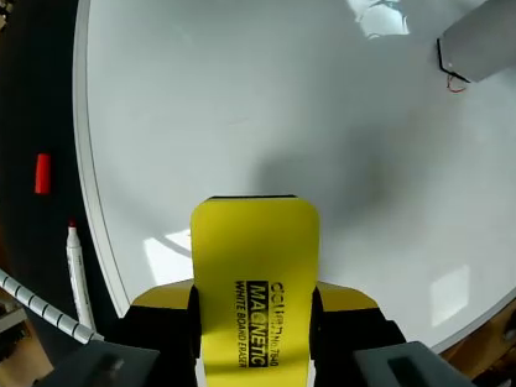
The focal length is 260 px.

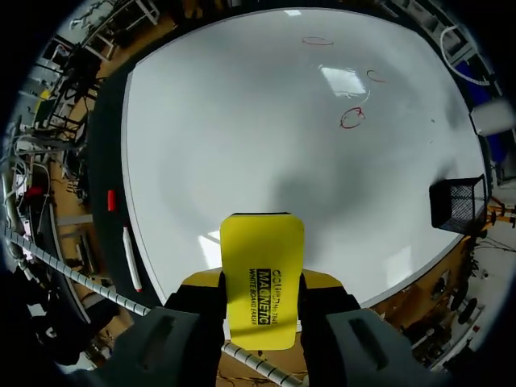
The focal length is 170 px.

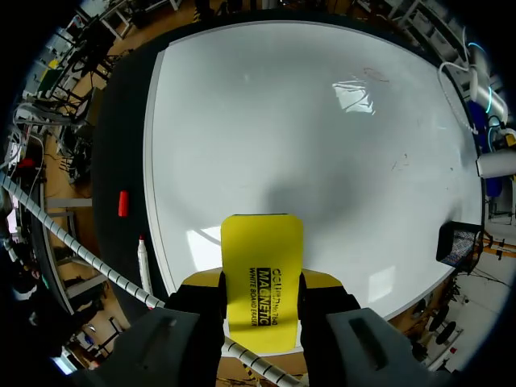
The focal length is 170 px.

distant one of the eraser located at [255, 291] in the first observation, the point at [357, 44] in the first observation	The point at [357, 44] in the first observation.
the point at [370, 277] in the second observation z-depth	18 centimeters.
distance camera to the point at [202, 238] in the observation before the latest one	20 centimeters.
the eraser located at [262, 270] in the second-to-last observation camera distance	9 centimeters.
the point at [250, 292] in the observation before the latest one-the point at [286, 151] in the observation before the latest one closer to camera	The point at [250, 292] in the observation before the latest one.
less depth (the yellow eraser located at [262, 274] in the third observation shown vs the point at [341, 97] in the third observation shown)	The yellow eraser located at [262, 274] in the third observation shown.
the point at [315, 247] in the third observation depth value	19 centimeters.
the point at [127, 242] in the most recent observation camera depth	20 centimeters.
